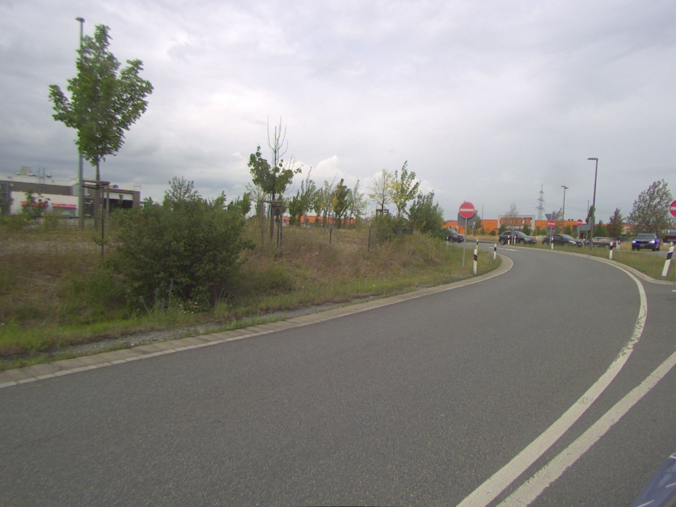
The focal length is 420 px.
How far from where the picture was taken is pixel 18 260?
31.8 ft

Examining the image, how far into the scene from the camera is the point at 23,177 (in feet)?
160

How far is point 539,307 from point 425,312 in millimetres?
2701

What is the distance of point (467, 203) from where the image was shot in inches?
782

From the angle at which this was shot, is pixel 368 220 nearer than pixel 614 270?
No

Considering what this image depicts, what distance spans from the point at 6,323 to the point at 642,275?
765 inches

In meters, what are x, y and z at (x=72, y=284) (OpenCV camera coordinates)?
(-5.79, 0.64, 9.27)

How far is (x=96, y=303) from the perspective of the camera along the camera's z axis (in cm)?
893

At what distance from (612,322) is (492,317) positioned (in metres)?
2.11

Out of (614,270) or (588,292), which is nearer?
(588,292)

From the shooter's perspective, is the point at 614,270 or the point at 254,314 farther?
the point at 614,270

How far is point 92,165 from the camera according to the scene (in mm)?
13999

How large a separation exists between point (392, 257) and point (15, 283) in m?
14.7

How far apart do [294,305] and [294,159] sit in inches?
320

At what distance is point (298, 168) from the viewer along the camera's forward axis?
16.0 m

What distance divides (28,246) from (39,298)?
1.63m

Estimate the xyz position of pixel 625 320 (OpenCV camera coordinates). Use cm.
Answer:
(552, 125, 796)

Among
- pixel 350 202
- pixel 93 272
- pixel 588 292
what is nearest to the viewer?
pixel 93 272

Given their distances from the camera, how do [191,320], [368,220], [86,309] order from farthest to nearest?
[368,220], [86,309], [191,320]

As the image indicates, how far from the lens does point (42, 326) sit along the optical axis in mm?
6838

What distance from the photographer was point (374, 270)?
17797 millimetres

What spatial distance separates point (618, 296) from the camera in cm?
1101

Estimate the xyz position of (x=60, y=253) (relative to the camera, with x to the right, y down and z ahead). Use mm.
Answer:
(-6900, 7, 10573)
